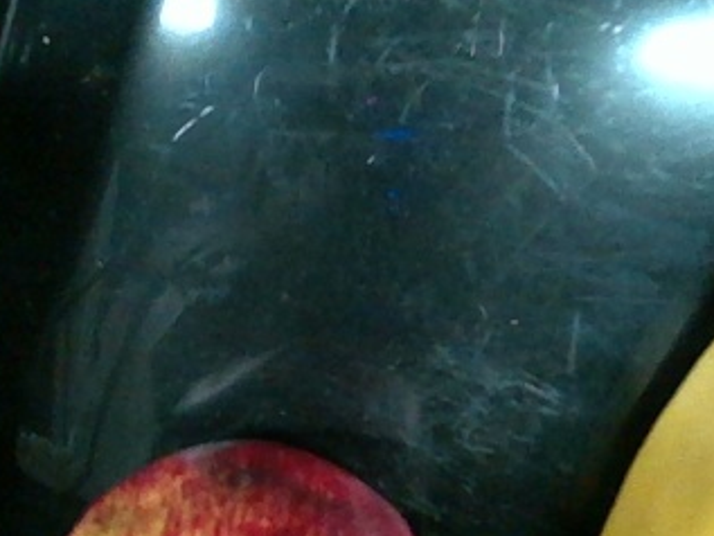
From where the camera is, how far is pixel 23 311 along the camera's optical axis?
0.175 meters

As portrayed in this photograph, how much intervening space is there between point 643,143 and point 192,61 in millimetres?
83

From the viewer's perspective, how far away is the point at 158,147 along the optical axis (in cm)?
16.8

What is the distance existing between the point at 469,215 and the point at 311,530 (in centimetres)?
6.7

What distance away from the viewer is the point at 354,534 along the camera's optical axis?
13.4cm

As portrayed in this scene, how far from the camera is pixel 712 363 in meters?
0.154

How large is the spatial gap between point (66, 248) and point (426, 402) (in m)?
0.078

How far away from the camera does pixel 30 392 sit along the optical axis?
0.179 m

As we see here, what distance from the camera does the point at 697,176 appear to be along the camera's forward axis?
0.162m

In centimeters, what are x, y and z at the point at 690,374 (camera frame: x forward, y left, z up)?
(15.8, -5.9, -1.9)

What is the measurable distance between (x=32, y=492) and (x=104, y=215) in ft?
0.210

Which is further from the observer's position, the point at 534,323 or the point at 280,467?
the point at 534,323

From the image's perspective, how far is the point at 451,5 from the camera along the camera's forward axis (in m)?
0.159

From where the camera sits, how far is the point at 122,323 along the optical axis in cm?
17.4

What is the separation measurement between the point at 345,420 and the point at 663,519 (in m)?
0.062

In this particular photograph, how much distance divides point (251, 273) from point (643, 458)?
3.17 inches

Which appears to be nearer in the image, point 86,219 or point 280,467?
point 280,467

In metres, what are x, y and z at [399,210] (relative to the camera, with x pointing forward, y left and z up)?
(0.166, -0.008, 0.010)

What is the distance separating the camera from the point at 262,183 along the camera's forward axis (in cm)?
16.7

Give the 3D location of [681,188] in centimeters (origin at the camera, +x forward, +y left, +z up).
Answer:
(16.2, -5.8, 1.4)

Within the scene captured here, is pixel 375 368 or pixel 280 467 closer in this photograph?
pixel 280 467
